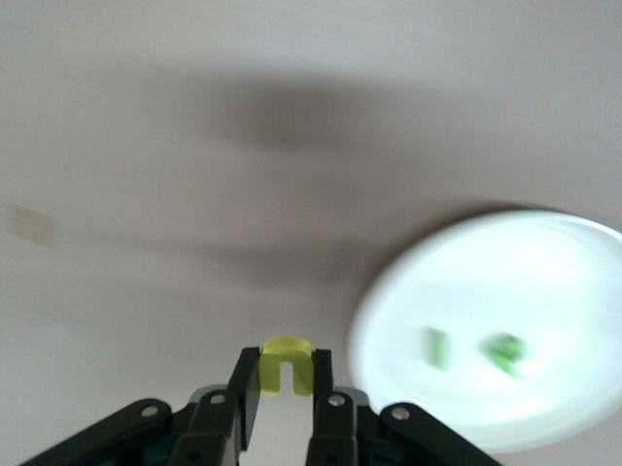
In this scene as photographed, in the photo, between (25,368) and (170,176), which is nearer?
(170,176)

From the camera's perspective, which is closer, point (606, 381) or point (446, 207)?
point (446, 207)

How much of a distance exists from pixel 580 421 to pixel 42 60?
425mm

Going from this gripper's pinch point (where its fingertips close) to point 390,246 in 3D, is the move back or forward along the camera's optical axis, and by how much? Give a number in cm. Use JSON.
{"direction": "forward", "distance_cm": 8.1}

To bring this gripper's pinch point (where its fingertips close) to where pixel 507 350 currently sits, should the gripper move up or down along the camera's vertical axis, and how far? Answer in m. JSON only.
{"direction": "down", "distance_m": 0.025}

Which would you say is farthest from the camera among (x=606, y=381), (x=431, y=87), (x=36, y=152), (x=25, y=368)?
(x=25, y=368)

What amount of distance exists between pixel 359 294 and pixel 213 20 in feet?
0.61

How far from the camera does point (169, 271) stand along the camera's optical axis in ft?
0.85

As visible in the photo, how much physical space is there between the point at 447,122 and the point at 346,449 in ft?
0.59

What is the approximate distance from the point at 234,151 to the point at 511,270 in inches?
7.59

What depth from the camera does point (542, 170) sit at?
0.728ft

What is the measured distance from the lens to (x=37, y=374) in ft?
0.99

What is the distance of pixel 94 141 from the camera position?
0.22 metres

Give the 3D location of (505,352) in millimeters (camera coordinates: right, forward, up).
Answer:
(139, 270, -86)

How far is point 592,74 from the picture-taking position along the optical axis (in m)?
0.20

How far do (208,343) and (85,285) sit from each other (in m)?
0.10

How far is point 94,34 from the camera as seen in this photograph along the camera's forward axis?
198mm

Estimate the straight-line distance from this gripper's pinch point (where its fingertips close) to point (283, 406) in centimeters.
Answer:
16.8

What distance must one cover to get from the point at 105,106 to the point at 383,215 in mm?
176

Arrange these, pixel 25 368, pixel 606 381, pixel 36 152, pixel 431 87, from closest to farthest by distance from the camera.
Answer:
pixel 431 87, pixel 36 152, pixel 606 381, pixel 25 368

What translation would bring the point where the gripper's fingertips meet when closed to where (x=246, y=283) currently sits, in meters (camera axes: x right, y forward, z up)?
(-0.036, 0.097, 0.025)

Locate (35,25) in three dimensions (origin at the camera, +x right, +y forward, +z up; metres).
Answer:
(-0.147, 0.197, 0.110)

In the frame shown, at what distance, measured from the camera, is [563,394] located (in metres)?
0.28

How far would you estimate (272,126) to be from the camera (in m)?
0.22

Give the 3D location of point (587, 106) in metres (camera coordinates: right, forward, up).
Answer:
(0.152, 0.207, 0.071)

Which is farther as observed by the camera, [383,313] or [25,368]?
[25,368]

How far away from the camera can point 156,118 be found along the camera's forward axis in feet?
0.71
